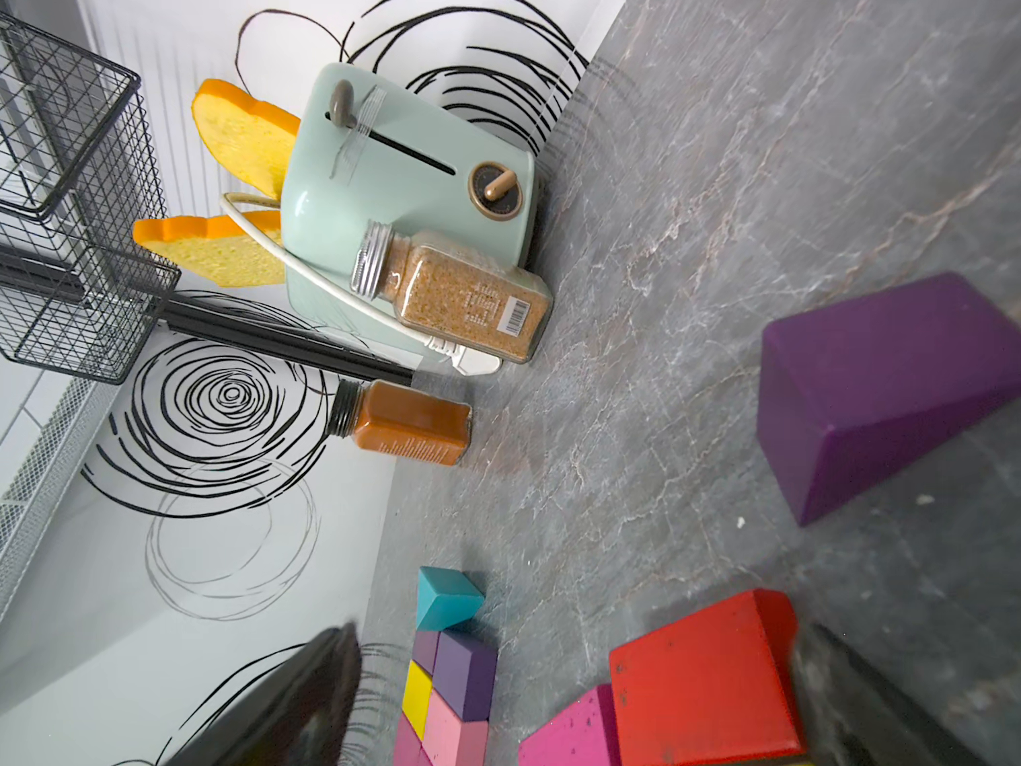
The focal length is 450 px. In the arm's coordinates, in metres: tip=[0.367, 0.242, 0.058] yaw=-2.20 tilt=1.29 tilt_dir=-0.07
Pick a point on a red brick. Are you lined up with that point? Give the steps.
Red brick: at (706, 678)
Spot straight below the gripper: (711, 649)
Offset right in the image ≈ -0.002 m
Offset up in the image ≈ -0.007 m
Image right, in the arm's axes = (cos(yaw), sin(yaw)) = (cos(-2.20), sin(-2.20)) = (-0.589, -0.808)
Image up, in the arm's axes = (-sin(yaw), cos(yaw)) = (0.808, -0.589)
Move = offset right * image right + offset up * image up = -0.002 * (-0.589, -0.808) + (-0.007) * (0.808, -0.589) = (-0.004, 0.006) m
Target = tip + move = (0.367, 0.242) + (-0.004, 0.006) = (0.363, 0.248) m
Length of the move = sqrt((-0.004)^2 + 0.006^2) = 0.007 m
Lined up (within 0.02 m)? 0.007 < 0.02, so yes
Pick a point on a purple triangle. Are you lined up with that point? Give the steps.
Purple triangle: at (881, 386)
Spot straight below the gripper: (711, 649)
Offset right in the image ≈ 0.056 m
Offset up in the image ≈ 0.041 m
Image right, in the arm's axes = (cos(yaw), sin(yaw)) = (cos(-2.20), sin(-2.20)) = (-0.589, -0.808)
Image up, in the arm's axes = (-sin(yaw), cos(yaw)) = (0.808, -0.589)
Move = offset right * image right + offset up * image up = 0.056 * (-0.589, -0.808) + 0.041 * (0.808, -0.589) = (0.000, -0.069) m
Target = tip + move = (0.367, 0.242) + (0.000, -0.069) = (0.367, 0.173) m
Length of the move = sqrt(0.000^2 + (-0.069)^2) = 0.069 m
Lined up (within 0.02 m)? 0.069 >= 0.02, so no
